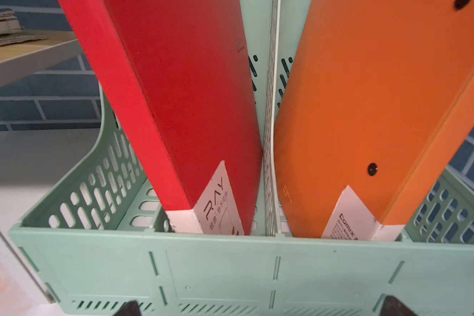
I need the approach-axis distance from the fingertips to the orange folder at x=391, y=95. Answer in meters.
roughly 0.092 meters
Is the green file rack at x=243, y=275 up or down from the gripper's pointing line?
down
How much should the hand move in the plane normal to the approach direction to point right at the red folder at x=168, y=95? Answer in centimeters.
left by 4.9 centimeters, up by 6.2 centimeters
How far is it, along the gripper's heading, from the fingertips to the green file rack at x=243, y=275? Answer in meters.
roughly 0.054 meters
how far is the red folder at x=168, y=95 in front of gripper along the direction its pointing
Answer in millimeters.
roughly 74 millimeters
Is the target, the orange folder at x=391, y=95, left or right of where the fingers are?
right
